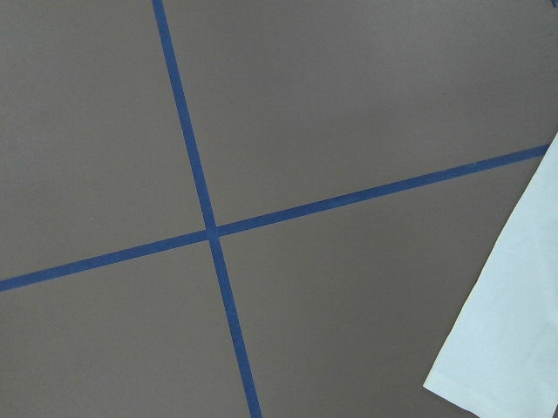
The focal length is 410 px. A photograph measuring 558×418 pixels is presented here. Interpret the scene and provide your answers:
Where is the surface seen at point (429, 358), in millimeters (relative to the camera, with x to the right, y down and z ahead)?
(144, 141, 389)

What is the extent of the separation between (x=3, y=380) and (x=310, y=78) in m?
0.409

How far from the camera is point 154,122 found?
39.5cm

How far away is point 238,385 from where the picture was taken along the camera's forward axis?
37.9cm

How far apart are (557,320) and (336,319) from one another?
21.5cm

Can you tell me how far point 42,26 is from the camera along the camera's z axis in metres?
0.397

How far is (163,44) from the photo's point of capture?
1.314 feet

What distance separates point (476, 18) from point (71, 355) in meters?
0.519

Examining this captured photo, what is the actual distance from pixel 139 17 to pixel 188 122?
0.117 metres

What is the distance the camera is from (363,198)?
39.7 centimetres

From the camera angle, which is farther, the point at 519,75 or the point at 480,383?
the point at 519,75

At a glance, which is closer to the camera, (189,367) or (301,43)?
(189,367)

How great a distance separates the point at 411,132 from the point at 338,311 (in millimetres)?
190

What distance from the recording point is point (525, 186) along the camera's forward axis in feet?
1.327

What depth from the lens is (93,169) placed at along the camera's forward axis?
0.388m

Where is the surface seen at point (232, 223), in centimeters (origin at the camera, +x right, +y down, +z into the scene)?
(-4.5, 1.2, 39.0)

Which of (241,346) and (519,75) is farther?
(519,75)

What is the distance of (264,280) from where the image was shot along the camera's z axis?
0.388 meters

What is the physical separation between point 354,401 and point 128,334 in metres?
0.221

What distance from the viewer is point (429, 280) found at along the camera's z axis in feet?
1.294

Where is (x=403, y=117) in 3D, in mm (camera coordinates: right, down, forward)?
(124, -93, 405)
